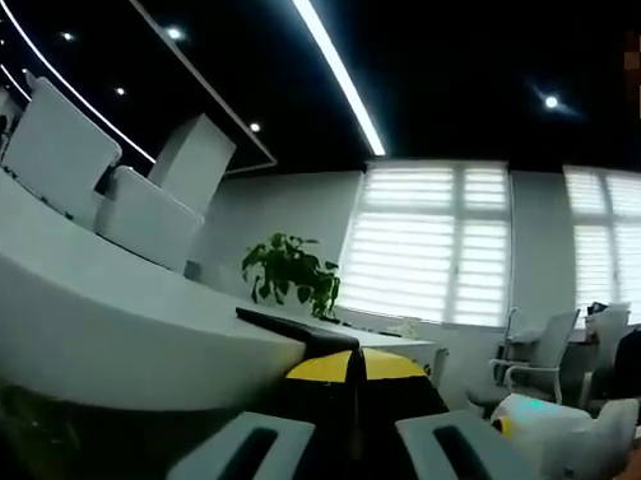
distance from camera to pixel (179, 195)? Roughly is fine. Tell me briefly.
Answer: Depth: 273 centimeters.
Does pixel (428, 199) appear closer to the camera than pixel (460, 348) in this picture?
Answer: no
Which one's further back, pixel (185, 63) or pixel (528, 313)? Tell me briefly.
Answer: Pixel (185, 63), by depth.
